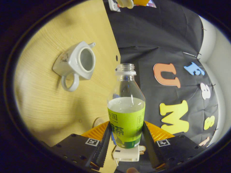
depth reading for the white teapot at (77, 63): 11cm.
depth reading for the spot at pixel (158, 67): 66cm.
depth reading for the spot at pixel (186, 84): 54cm.
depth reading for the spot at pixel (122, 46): 88cm.
